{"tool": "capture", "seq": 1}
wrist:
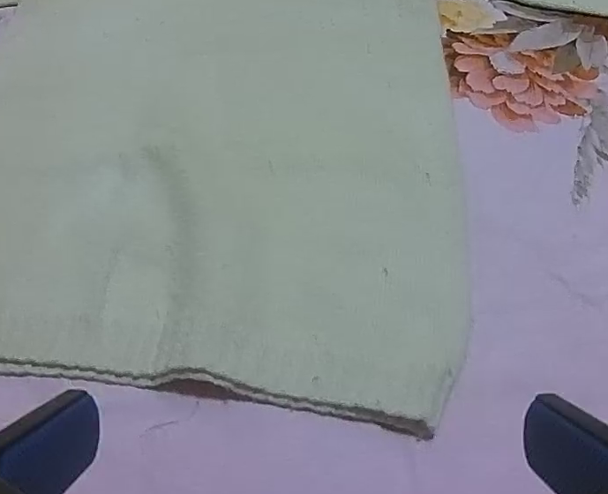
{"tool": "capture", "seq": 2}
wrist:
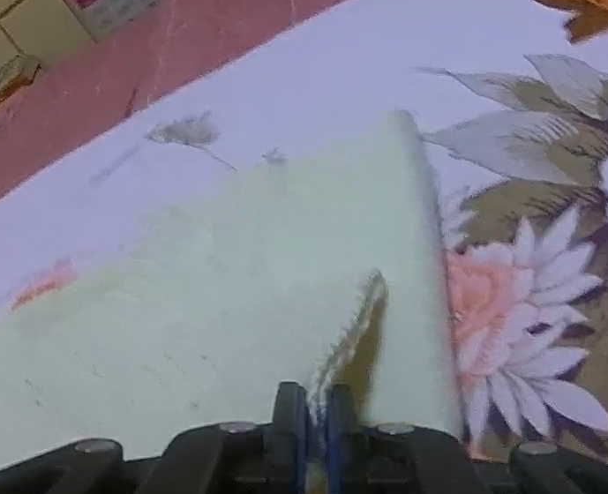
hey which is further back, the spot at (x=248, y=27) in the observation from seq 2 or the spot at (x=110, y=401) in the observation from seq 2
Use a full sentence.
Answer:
Depth comparison of the spot at (x=248, y=27) in the observation from seq 2 and the spot at (x=110, y=401) in the observation from seq 2: the farther is the spot at (x=248, y=27) in the observation from seq 2.
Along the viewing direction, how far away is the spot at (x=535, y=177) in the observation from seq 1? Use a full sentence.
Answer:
The depth of the spot at (x=535, y=177) in the observation from seq 1 is 0.351m.
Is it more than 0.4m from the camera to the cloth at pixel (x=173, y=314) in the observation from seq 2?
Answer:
no
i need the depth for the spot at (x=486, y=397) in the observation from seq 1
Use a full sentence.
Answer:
Measured from the camera, the spot at (x=486, y=397) in the observation from seq 1 is 0.261m away.
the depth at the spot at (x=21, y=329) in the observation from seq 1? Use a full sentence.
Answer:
The depth at the spot at (x=21, y=329) in the observation from seq 1 is 0.293m.
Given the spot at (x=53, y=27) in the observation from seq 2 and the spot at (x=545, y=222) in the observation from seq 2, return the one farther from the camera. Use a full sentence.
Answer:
Of the pair the spot at (x=53, y=27) in the observation from seq 2 and the spot at (x=545, y=222) in the observation from seq 2, the one farther out is the spot at (x=53, y=27) in the observation from seq 2.
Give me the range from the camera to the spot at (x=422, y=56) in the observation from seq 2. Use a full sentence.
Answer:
The camera sees the spot at (x=422, y=56) in the observation from seq 2 at a depth of 0.296m.
